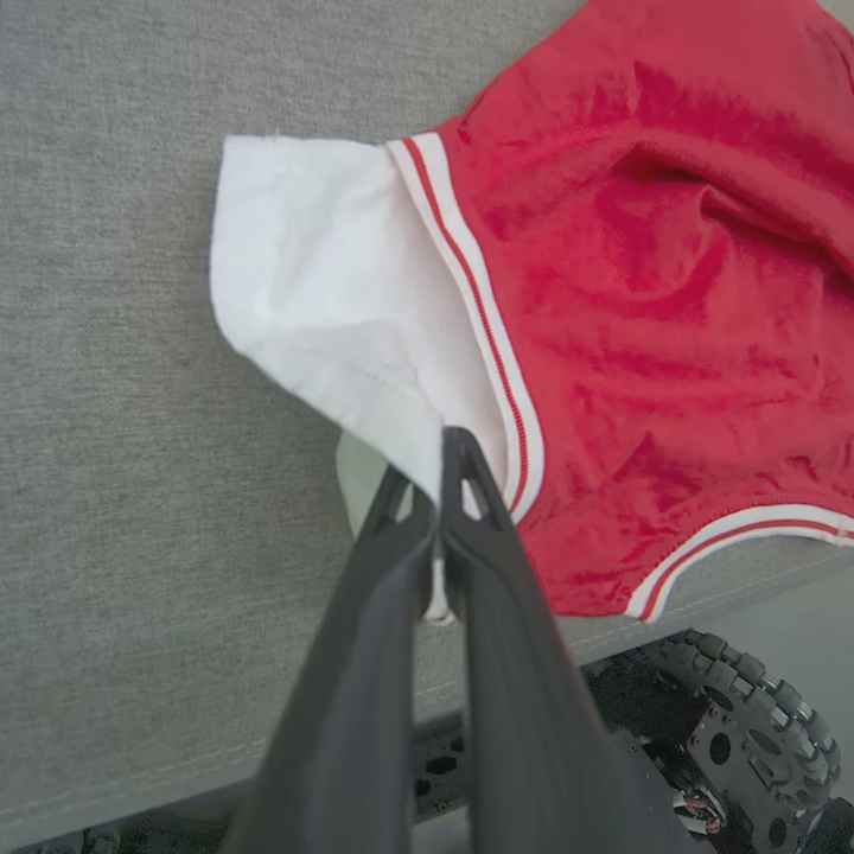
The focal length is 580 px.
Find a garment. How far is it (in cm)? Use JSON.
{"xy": [657, 276], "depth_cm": 21.7}
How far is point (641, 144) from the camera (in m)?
0.21
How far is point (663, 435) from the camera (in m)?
0.21
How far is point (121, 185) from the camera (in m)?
0.15
